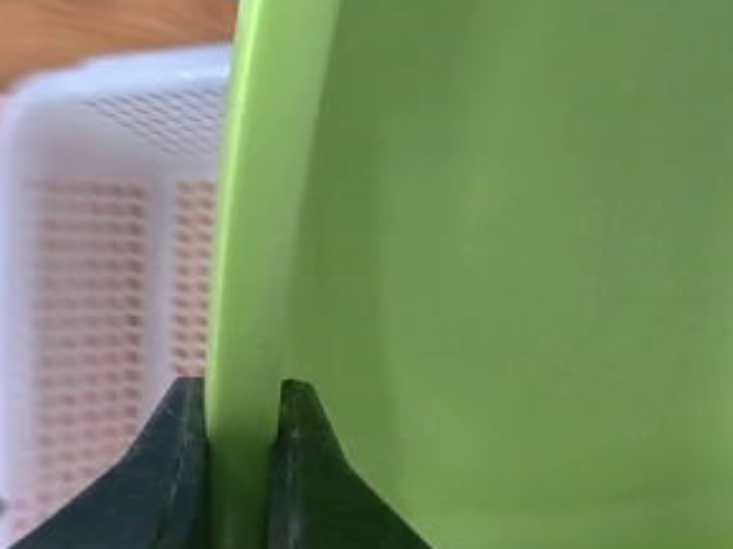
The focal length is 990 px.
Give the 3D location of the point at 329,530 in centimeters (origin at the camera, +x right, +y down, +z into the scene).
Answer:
(-0.3, 2.3, 8.7)

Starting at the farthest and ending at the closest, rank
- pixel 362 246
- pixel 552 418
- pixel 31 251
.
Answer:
pixel 31 251 > pixel 552 418 > pixel 362 246

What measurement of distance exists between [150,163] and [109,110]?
64mm

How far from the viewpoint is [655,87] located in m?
0.159

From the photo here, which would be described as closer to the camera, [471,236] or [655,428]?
[471,236]

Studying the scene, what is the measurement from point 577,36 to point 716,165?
3.6 cm

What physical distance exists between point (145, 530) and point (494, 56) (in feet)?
0.296

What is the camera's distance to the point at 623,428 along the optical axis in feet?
0.602

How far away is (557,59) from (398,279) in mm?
41

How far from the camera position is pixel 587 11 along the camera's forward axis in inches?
5.89

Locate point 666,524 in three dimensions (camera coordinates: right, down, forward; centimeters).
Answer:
(5.7, 4.8, 19.3)

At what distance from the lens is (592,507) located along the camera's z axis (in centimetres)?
18.7

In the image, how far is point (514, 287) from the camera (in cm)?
16.4

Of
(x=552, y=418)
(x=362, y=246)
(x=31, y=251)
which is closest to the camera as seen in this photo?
(x=362, y=246)

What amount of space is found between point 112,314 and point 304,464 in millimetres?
480

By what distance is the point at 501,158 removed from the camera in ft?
0.507

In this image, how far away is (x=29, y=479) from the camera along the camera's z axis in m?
0.526

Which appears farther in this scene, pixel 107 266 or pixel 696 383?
pixel 107 266

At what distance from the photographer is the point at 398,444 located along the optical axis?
0.166 meters

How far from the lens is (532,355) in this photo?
17.1 cm

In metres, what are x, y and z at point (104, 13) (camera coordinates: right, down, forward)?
(-0.160, -0.160, 0.591)
